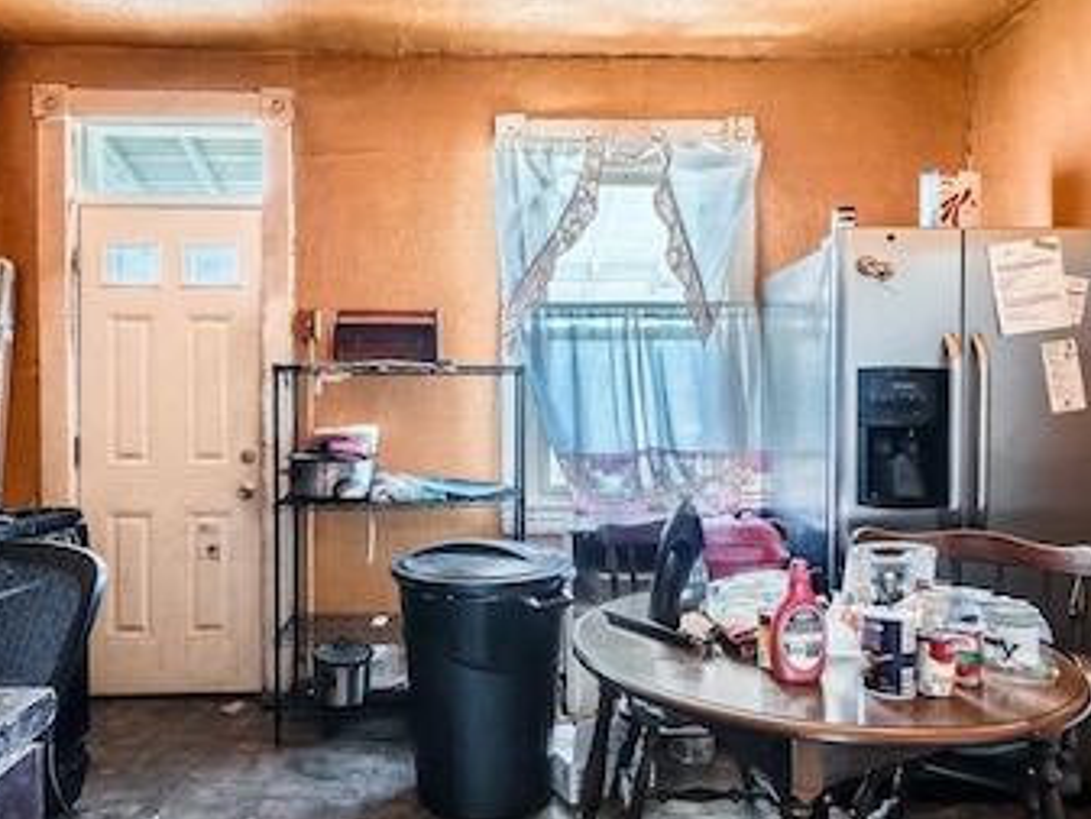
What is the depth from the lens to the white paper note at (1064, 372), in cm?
277.7
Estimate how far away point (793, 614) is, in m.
1.673
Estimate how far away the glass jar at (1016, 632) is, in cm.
176.5
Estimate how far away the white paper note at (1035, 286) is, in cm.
278.7
